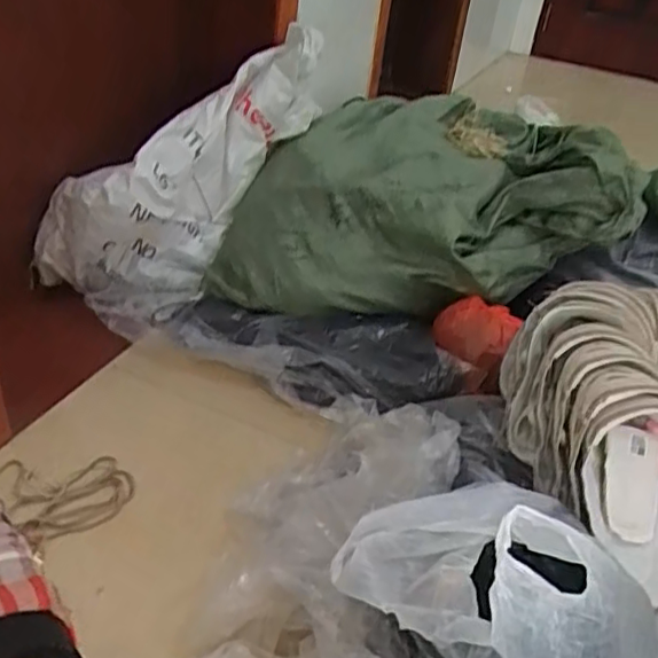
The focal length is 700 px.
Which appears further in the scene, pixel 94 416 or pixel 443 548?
pixel 94 416

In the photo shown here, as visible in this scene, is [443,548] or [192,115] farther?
[192,115]

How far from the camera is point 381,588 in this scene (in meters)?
0.67

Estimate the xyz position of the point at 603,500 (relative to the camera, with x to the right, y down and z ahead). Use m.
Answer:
(0.322, 0.201, 0.823)

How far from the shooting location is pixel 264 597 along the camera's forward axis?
853mm

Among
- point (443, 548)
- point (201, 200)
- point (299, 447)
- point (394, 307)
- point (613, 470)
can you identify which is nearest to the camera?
point (443, 548)

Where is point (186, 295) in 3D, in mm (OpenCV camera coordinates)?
(-274, -65, 1346)

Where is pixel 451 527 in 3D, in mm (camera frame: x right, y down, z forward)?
(121, 197, 695)

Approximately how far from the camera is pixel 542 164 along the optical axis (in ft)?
4.97

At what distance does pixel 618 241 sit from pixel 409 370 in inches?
19.84

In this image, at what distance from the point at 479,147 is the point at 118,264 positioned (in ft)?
2.50

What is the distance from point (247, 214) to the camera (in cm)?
149.6

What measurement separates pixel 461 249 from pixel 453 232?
42 mm

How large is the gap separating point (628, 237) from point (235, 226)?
0.78 metres

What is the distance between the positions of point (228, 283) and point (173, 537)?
49.5 centimetres

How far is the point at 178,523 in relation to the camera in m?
1.08

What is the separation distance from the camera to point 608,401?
0.79 metres

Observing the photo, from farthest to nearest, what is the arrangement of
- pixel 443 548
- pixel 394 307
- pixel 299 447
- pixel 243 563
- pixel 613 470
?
1. pixel 394 307
2. pixel 299 447
3. pixel 243 563
4. pixel 613 470
5. pixel 443 548

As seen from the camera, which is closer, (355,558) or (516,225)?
(355,558)

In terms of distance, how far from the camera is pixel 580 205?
1295 millimetres

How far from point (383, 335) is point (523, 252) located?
317 millimetres

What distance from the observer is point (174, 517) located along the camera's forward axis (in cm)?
108.6

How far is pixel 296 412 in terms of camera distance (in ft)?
3.88
